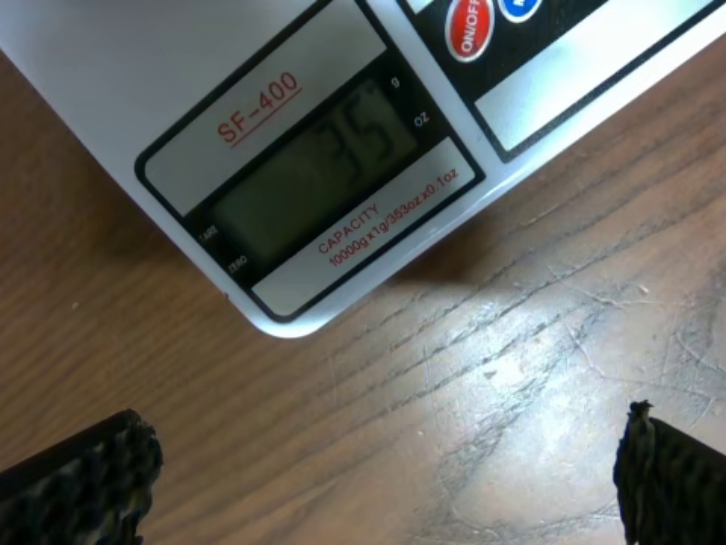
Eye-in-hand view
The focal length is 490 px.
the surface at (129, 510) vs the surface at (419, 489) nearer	the surface at (129, 510)
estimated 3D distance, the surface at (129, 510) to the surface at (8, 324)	98 millimetres
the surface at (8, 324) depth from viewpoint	158 millimetres
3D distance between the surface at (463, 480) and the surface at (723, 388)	88 millimetres
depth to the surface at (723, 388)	147 millimetres
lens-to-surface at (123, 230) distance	148 millimetres
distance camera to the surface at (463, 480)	162 millimetres
